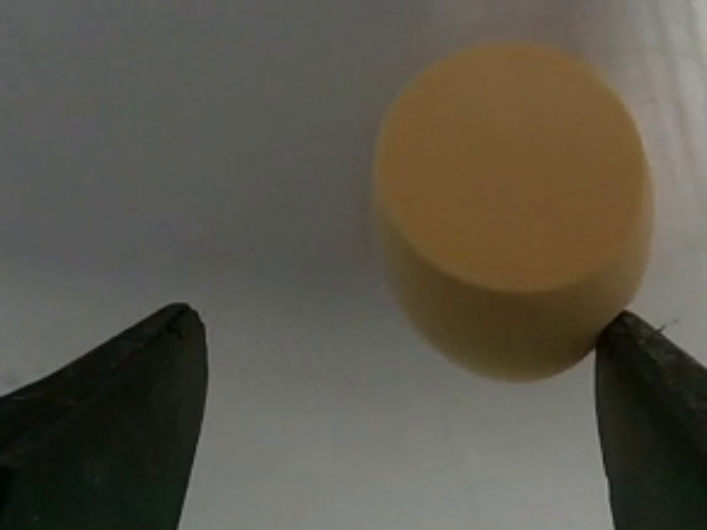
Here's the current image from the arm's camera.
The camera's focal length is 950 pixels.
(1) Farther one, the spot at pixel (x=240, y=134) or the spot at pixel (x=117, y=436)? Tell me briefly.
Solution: It's the spot at pixel (x=240, y=134).
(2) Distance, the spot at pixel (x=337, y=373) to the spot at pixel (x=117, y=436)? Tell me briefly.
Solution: approx 2.9 in
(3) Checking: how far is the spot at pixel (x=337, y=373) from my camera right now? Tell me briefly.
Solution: 7.2 in.
